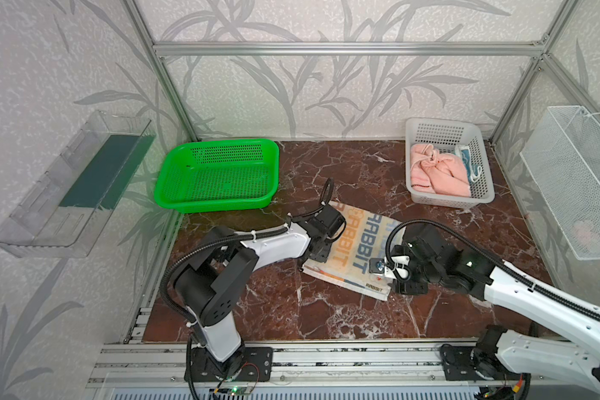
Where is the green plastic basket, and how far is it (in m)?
(195, 175), 1.136 m
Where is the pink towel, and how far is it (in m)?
(432, 171), 1.072 m
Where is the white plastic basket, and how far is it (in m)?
(446, 135), 1.196 m
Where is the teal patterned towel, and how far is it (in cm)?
(474, 172), 104.4 cm
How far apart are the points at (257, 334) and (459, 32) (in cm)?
103.2
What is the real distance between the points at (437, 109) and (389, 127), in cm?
19.1
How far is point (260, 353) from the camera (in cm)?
76.1
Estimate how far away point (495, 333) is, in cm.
66.8
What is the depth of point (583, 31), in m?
0.85
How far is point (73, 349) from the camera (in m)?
0.69
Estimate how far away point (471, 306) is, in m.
0.84
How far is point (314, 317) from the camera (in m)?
0.83
